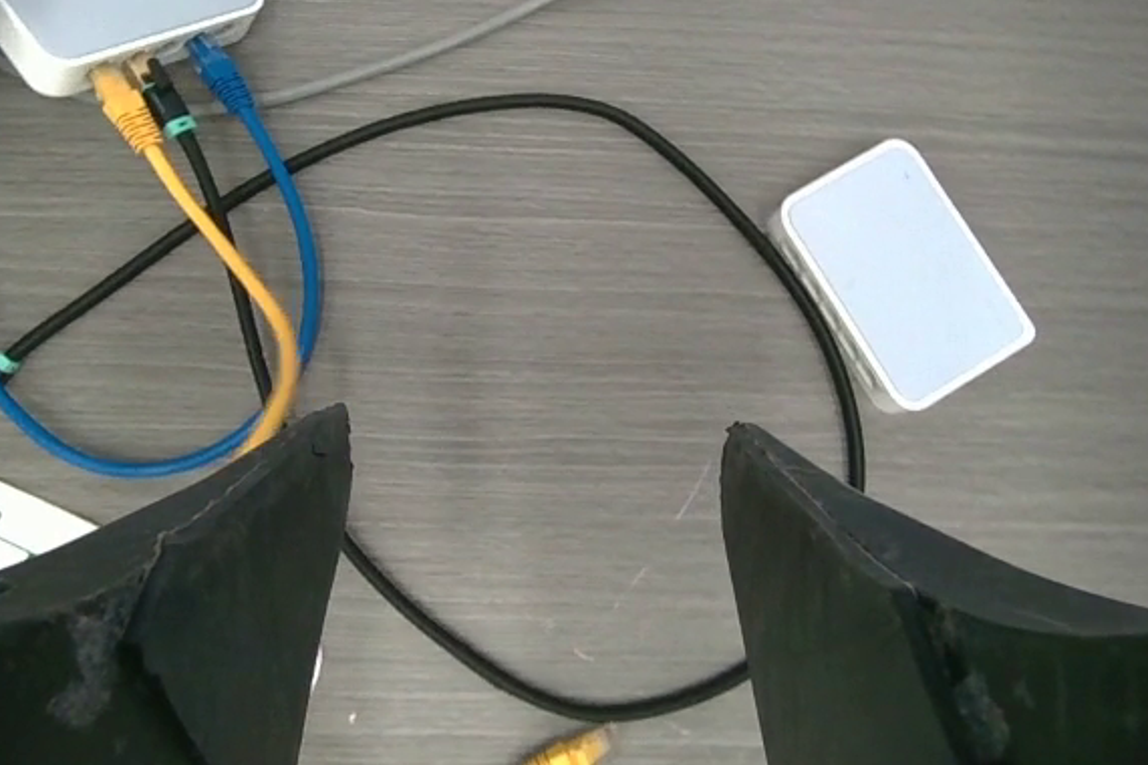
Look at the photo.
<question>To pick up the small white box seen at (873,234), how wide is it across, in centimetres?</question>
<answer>7 cm</answer>
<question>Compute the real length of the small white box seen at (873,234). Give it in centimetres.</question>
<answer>10 cm</answer>
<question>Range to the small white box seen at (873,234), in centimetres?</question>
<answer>37 cm</answer>
